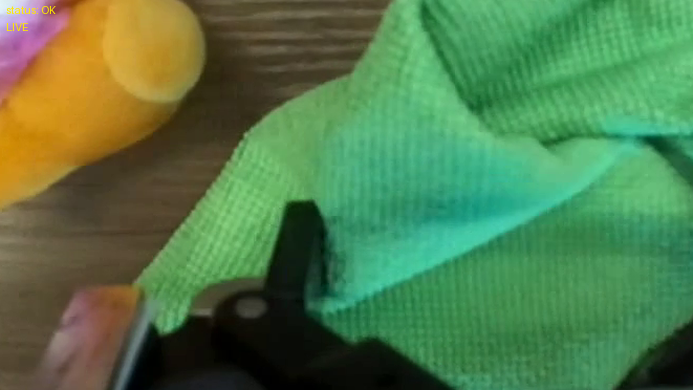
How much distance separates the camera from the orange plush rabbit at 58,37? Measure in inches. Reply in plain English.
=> The orange plush rabbit at 58,37 has a depth from the camera of 5.7 in.
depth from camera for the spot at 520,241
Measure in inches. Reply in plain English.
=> The spot at 520,241 is at a depth of 6.2 in.
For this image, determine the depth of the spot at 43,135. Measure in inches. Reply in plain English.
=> In camera coordinates, the spot at 43,135 has a depth of 5.9 in.
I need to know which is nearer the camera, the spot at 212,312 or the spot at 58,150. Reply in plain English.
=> Of the spot at 212,312 and the spot at 58,150, the camera is closer to the spot at 212,312.
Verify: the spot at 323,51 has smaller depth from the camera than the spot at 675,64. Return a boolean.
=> false
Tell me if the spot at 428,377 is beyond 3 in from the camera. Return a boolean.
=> true
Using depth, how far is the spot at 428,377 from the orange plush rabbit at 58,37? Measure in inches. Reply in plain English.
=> Straight-line distance, the spot at 428,377 to the orange plush rabbit at 58,37: 3.8 in.
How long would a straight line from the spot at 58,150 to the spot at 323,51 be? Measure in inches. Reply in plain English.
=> The distance separating the spot at 58,150 and the spot at 323,51 is roughly 2.4 in.
